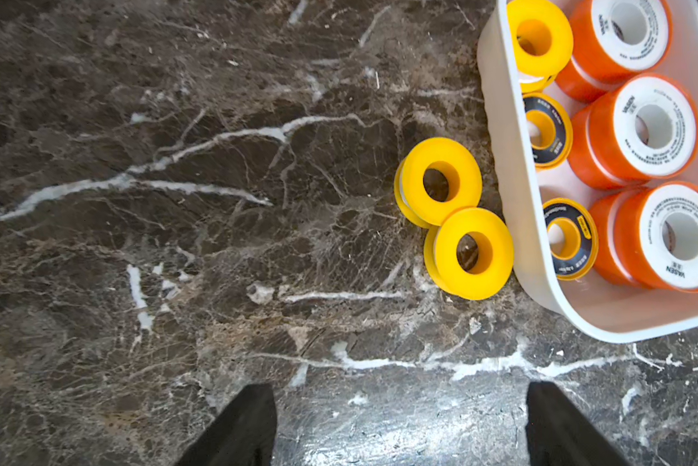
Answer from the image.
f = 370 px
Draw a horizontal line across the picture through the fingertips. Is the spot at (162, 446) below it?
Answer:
Yes.
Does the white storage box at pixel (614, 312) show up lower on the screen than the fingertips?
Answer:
No.
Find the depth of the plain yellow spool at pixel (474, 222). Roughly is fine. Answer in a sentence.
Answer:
The camera is 26 cm from the plain yellow spool at pixel (474, 222).
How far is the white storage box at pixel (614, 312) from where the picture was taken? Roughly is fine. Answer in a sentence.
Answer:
It's roughly 26 cm from the lens.
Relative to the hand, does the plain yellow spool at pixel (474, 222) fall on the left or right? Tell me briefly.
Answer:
Going by the photo, right.
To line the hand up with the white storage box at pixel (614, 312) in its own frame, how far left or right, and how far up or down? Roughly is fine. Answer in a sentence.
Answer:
The sideways and vertical offset from the gripper's axis to the white storage box at pixel (614, 312) is 15 cm to the right and 10 cm down.
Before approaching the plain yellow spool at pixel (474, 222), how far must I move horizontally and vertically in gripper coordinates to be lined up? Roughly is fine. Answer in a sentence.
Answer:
The sideways and vertical offset from the gripper's axis to the plain yellow spool at pixel (474, 222) is 5 cm to the right and 5 cm down.
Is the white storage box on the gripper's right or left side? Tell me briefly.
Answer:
Going by the photo, right.
